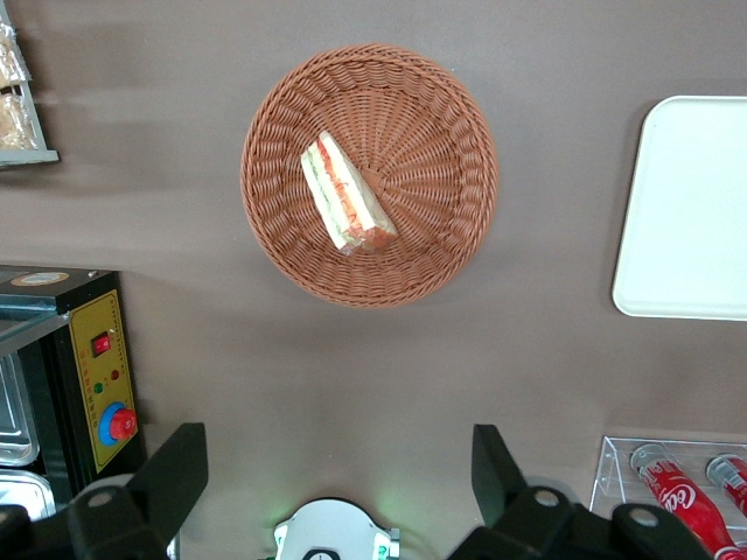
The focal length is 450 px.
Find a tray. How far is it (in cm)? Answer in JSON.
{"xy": [689, 210], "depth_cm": 54.6}
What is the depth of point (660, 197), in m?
0.544
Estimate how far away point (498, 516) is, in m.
0.110
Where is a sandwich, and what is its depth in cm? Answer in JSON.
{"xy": [344, 198], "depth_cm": 47.5}
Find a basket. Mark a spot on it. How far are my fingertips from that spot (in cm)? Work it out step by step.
Where the fingertips would meet: pixel (343, 431), depth: about 16.3 cm
Basket: pixel (432, 140), depth: about 53.5 cm
Ahead = object depth - fingertip depth = 53.5 - 16.3 = 37.2 cm
Right of the fingertips: about 7.8 cm
Down from the fingertips: about -22.5 cm
Straight-line distance = sqrt(ahead^2 + right^2 + down^2) = sqrt(37.2^2 + 7.8^2 + (-22.5)^2) = 44.2 cm
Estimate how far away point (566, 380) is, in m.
0.626
